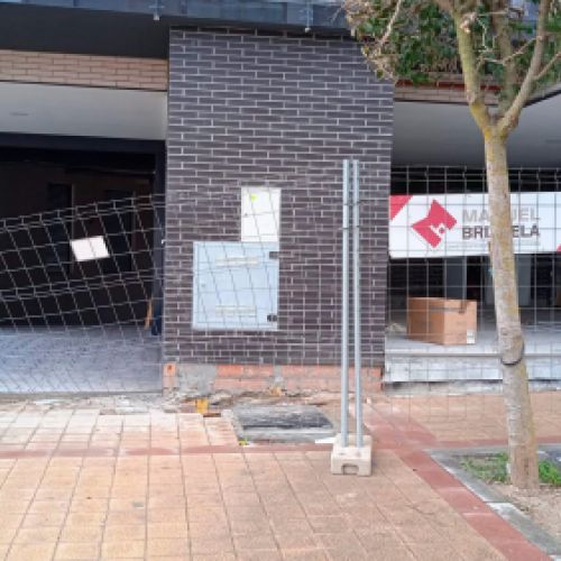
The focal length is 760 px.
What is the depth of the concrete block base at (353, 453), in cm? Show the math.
Edge pixels: (330, 455), (372, 455)
Physical size: about 29.6 cm
Size in the image = 372 - 330 = 42 px
Depth = focal length * physical size / size in the image = 760 * 29.6 / 42 = 535.6 cm
